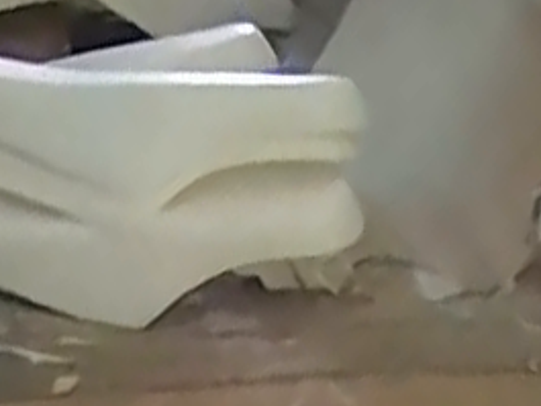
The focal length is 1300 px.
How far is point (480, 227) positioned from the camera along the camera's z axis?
1.555m

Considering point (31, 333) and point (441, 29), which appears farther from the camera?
point (441, 29)

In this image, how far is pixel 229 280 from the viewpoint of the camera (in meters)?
1.388

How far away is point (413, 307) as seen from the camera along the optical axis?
1429 millimetres

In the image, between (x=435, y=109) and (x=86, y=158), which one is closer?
(x=86, y=158)

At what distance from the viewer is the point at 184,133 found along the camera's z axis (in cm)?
125.3

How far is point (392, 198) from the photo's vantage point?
1.616 metres

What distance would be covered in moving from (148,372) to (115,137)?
0.228 m

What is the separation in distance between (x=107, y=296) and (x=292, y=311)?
21.1 centimetres

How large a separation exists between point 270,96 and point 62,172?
21.7cm

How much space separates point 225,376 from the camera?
1274mm

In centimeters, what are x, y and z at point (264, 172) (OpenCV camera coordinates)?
(-0.6, -3.0, 128.5)

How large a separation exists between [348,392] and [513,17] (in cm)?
62.6

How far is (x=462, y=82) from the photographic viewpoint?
5.689ft

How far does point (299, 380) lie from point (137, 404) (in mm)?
181

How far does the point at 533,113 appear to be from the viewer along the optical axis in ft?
5.219

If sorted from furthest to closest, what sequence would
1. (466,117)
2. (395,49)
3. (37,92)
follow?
(395,49) → (466,117) → (37,92)

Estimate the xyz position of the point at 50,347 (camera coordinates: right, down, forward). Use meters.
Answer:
(-0.212, 0.140, 1.247)

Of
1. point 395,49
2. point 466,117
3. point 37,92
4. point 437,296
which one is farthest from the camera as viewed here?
point 395,49

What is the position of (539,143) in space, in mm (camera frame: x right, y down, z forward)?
(312, -69, 1562)

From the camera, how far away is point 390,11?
1.859m

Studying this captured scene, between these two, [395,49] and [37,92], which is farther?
[395,49]
